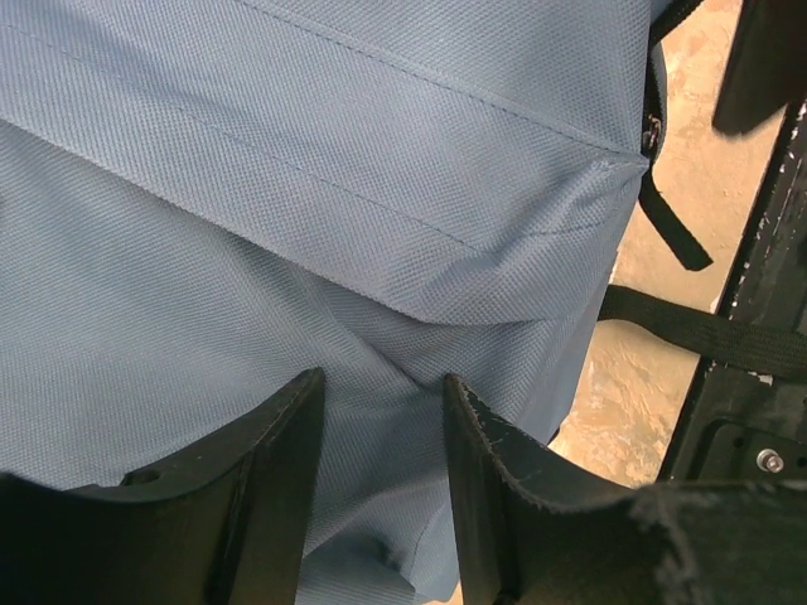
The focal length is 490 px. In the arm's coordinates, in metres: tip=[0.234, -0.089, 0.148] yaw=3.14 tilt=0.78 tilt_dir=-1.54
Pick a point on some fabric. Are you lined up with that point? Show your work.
Fabric: pixel (256, 192)
Where the gripper would land if lowered straight down: (385, 383)
Error right in the picture ≈ -0.033 m
Error up in the picture ≈ 0.056 m
Picture right, in the arm's axes = (cos(yaw), sin(yaw)) = (cos(3.14), sin(3.14)) = (-1.000, 0.002)
Picture up, in the arm's axes = (-sin(yaw), cos(yaw)) = (-0.002, -1.000)
Move = error right · picture right + error up · picture up = -0.033 · (-1.000, 0.002) + 0.056 · (-0.002, -1.000) = (0.033, -0.056) m
Goal = tip + move = (0.234, -0.089) + (0.033, -0.056) = (0.267, -0.145) m
Distance to move = √(0.033² + (-0.056)²) = 0.065 m
Lined up (within 0.02 m)? 0.065 ≥ 0.02, so no
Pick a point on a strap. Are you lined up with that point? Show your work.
Strap: pixel (749, 347)
Where the gripper would land if lowered straight down: (385, 383)
Error right in the picture ≈ 0.205 m
Error up in the picture ≈ -0.007 m, ignoring height (the point only appears above the landing spot because of the viewpoint)
Picture right, in the arm's axes = (cos(yaw), sin(yaw)) = (cos(3.14), sin(3.14)) = (-1.000, 0.002)
Picture up, in the arm's axes = (-sin(yaw), cos(yaw)) = (-0.002, -1.000)
Move = error right · picture right + error up · picture up = 0.205 · (-1.000, 0.002) + (-0.007) · (-0.002, -1.000) = (-0.205, 0.007) m
Goal = tip + move = (0.234, -0.089) + (-0.205, 0.007) = (0.029, -0.082) m
Distance to move = √((-0.205)² + 0.007²) = 0.205 m
Lined up (within 0.02 m)? 0.205 ≥ 0.02, so no
